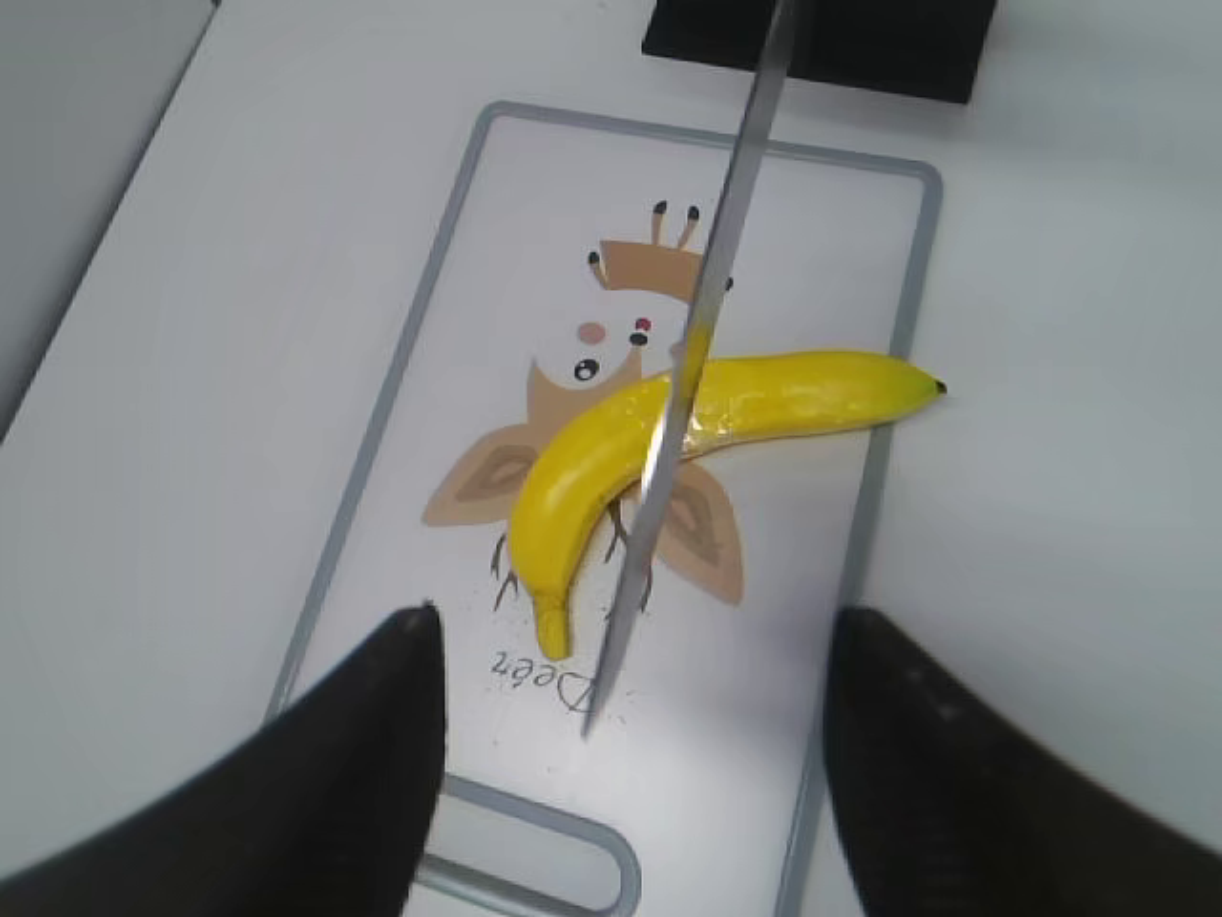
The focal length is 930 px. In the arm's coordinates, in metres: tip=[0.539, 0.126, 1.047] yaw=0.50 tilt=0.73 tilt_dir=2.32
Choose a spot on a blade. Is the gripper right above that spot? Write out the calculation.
Blade: at (642, 530)
Going straight down, the gripper lands at: (768, 744)
Error right in the image ~ -0.047 m
Error up in the image ~ 0.084 m
Image right, in the arm's axes = (cos(yaw), sin(yaw)) = (cos(0.50), sin(0.50)) = (0.878, 0.479)
Image up, in the arm's axes = (-sin(yaw), cos(yaw)) = (-0.479, 0.878)
Move = error right * image right + error up * image up = -0.047 * (0.878, 0.479) + 0.084 * (-0.479, 0.878) = (-0.082, 0.051) m
Target = tip + move = (0.539, 0.126) + (-0.082, 0.051) = (0.457, 0.177) m
Length of the move = sqrt((-0.082)**2 + 0.051**2) = 0.097 m
Lined up (within 0.02 m)? 0.097 >= 0.02, so no
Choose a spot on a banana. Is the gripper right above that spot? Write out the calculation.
Banana: at (753, 400)
Going straight down, the gripper lands at: (768, 744)
Error right in the image ~ 0.003 m
Error up in the image ~ 0.128 m
Image right, in the arm's axes = (cos(yaw), sin(yaw)) = (cos(0.50), sin(0.50)) = (0.878, 0.479)
Image up, in the arm's axes = (-sin(yaw), cos(yaw)) = (-0.479, 0.878)
Move = error right * image right + error up * image up = 0.003 * (0.878, 0.479) + 0.128 * (-0.479, 0.878) = (-0.059, 0.114) m
Target = tip + move = (0.539, 0.126) + (-0.059, 0.114) = (0.480, 0.240) m
Length of the move = sqrt((-0.059)**2 + 0.114**2) = 0.128 m
Lined up (within 0.02 m)? 0.128 >= 0.02, so no
